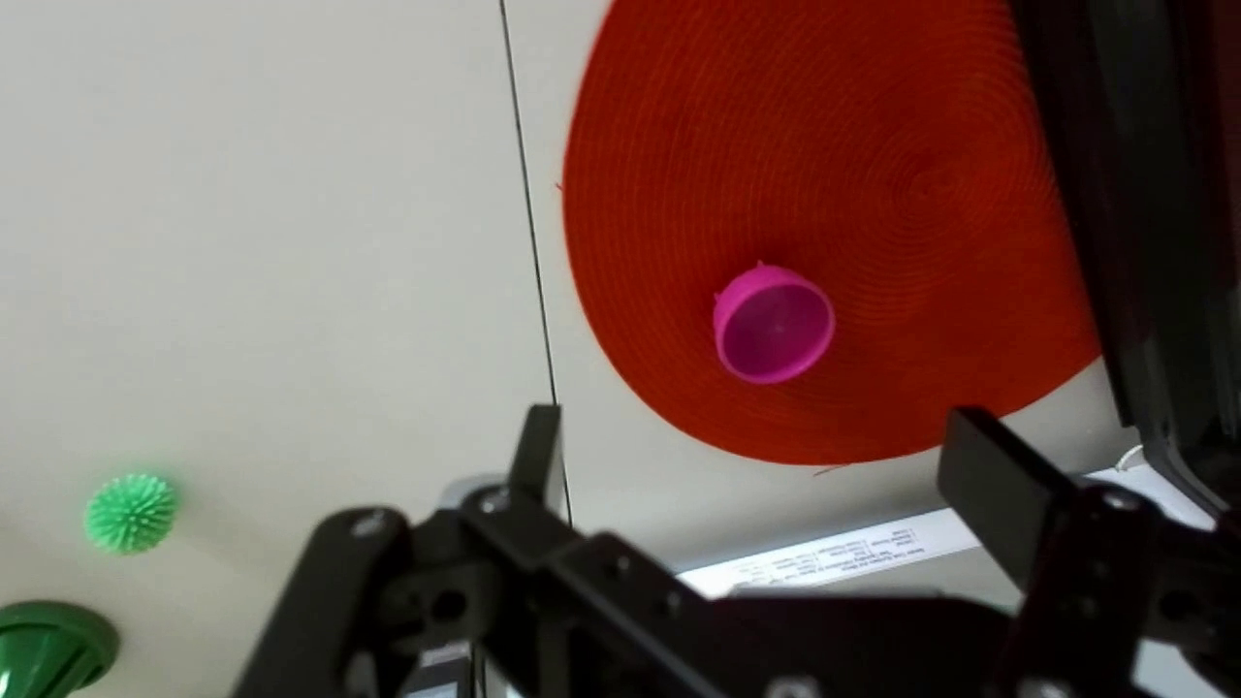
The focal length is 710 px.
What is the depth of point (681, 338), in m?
0.376
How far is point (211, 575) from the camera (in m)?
0.410
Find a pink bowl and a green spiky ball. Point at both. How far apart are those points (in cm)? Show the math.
Pink bowl: at (773, 318), depth ≈ 36.0 cm
Green spiky ball: at (131, 510), depth ≈ 34.8 cm
Difference across the image ≈ 33.0 cm
Depth difference = 36.0 - 34.8 = 1.2 cm
Straight-line distance = √(difference across the image² + depth difference²) = √(33.0² + 1.2²) = 33.0 cm
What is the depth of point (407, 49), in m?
0.284
